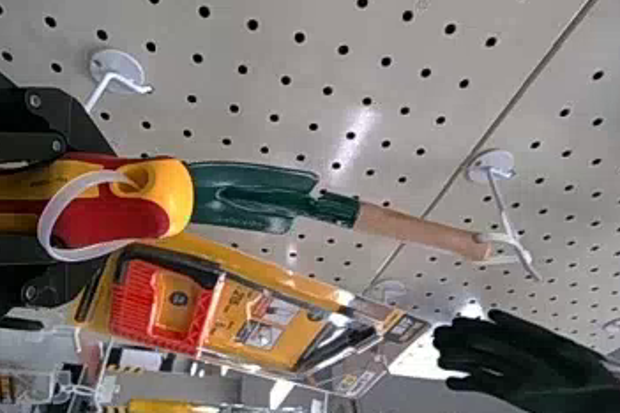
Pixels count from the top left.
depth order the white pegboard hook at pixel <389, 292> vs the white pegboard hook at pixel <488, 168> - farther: the white pegboard hook at pixel <389, 292>
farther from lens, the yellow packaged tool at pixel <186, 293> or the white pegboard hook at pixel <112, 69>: the yellow packaged tool
